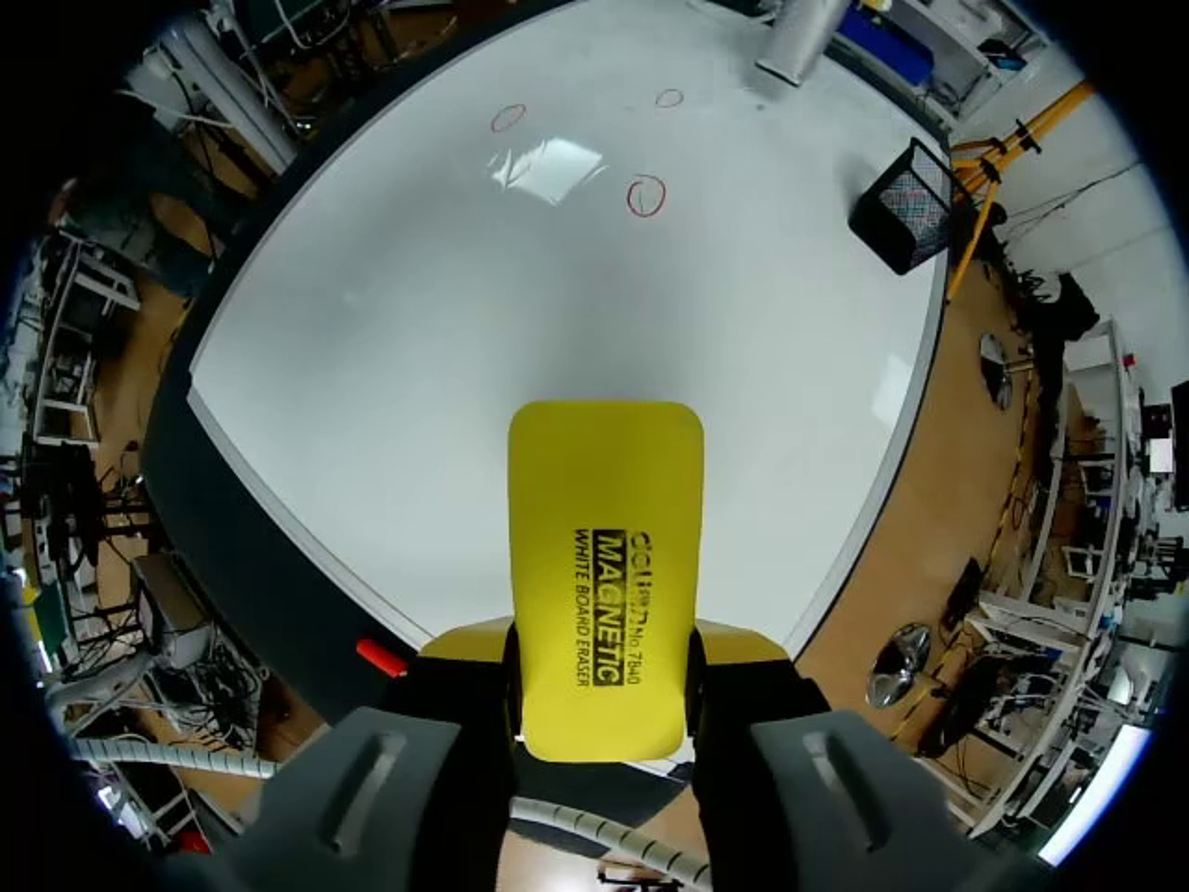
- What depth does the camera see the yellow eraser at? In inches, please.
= 3.7
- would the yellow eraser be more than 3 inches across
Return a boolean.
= false
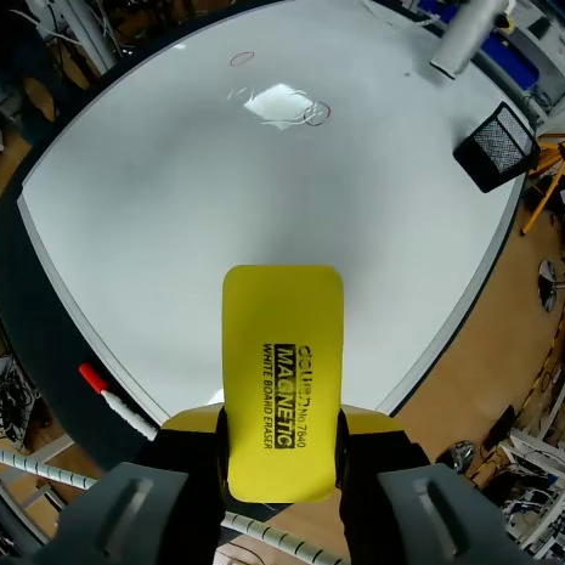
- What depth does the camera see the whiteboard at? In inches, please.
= 9.0
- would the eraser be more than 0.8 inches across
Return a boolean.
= true
